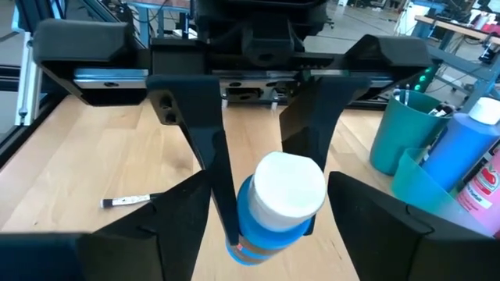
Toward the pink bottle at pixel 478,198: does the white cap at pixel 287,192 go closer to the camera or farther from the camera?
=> farther
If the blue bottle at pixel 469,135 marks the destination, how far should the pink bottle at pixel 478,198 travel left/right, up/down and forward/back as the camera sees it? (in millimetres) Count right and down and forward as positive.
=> -4, -72, +6
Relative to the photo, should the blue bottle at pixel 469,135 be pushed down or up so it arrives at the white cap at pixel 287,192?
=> down
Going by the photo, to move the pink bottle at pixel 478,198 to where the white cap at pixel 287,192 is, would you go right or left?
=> left
